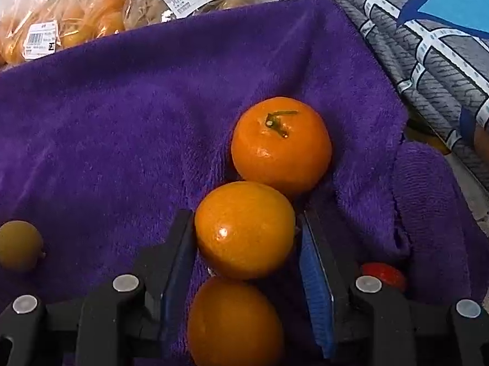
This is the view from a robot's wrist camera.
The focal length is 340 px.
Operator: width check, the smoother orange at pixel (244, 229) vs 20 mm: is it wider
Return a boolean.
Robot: True
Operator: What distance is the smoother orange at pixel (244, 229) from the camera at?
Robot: It's roughly 101 mm from the lens.
